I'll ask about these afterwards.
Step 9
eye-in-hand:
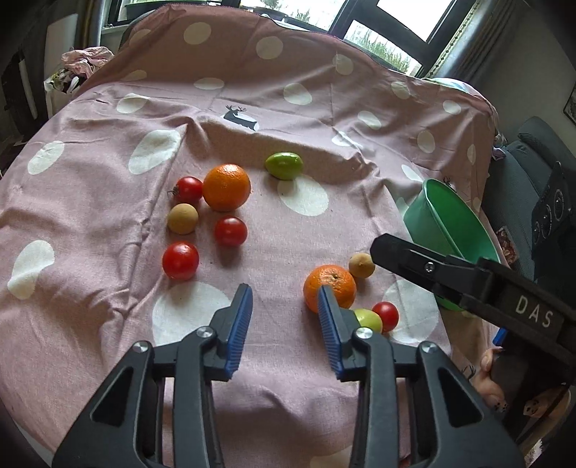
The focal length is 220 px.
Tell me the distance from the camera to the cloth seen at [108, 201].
0.156 m

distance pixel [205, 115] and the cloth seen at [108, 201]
0.161 m

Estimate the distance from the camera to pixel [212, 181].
0.181 m

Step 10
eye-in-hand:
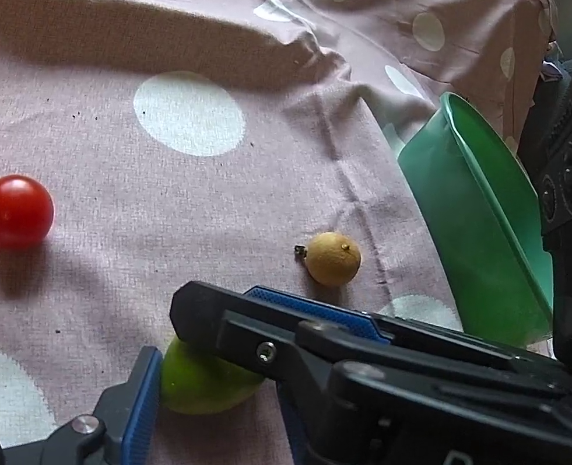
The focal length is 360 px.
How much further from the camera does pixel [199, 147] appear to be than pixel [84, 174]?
0.044 m

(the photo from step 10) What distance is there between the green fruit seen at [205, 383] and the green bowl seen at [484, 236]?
0.157 m

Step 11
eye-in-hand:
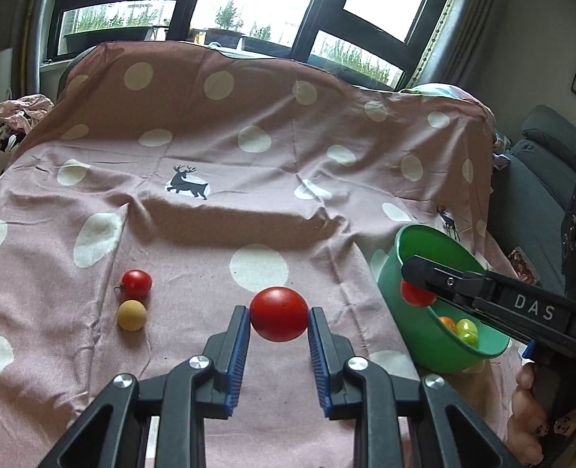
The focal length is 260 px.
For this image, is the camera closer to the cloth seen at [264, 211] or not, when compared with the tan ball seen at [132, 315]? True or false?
false

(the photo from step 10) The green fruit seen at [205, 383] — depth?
0.097 m

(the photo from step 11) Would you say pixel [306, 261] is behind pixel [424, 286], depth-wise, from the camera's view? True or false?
true

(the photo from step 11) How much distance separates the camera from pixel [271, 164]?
0.460 m

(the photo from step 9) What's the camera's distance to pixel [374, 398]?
0.047 m

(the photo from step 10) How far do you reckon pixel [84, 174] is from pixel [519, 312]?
0.234 m

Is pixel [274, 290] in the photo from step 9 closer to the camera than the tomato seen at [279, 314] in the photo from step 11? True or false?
false

